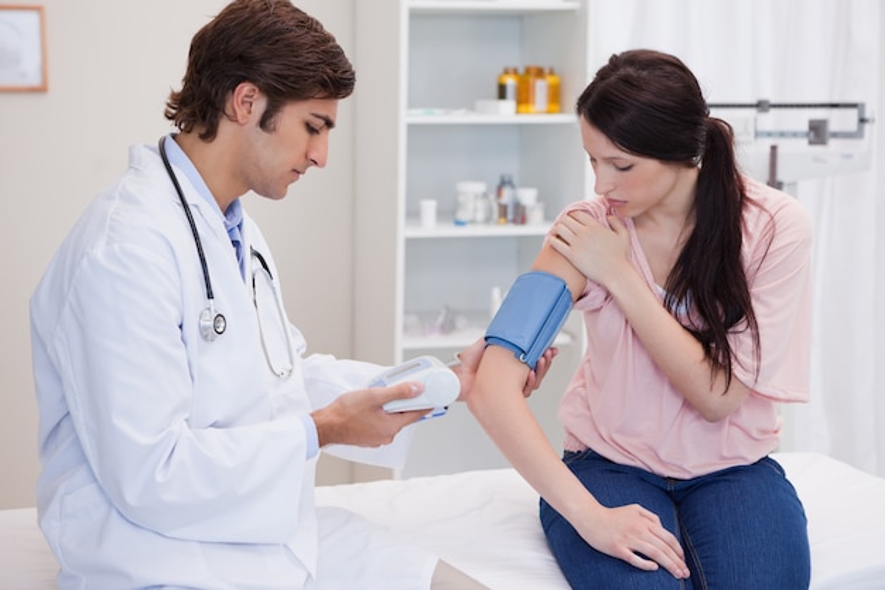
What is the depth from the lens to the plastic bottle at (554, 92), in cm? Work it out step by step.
Edge pixels: (553, 68), (554, 113)
True size across the line of sight ≈ 12.1 cm
Apparent size = √((554 − 553)² + (113 − 68)²) = 45 px
Focal length ≈ 1190 px
Depth = focal length × true size / apparent size = 1190 × 12.1 / 45 = 320.0 cm
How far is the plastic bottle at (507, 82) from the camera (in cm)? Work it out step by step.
Edge pixels: (509, 67), (506, 100)
True size across the line of sight ≈ 8.8 cm
Apparent size = √((509 − 506)² + (100 − 67)²) = 33 px
Depth = focal length × true size / apparent size = 1190 × 8.8 / 33 = 317.3 cm
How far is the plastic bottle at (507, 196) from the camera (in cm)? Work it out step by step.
Edge pixels: (505, 174), (505, 224)
True size across the line of sight ≈ 13.5 cm
Apparent size = 224 − 174 = 50 px
Depth = focal length × true size / apparent size = 1190 × 13.5 / 50 = 321.3 cm
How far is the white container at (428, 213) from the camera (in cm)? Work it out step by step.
Edge pixels: (428, 198), (428, 227)
True size across the line of sight ≈ 7.6 cm
Apparent size = 227 − 198 = 29 px
Depth = focal length × true size / apparent size = 1190 × 7.6 / 29 = 311.9 cm
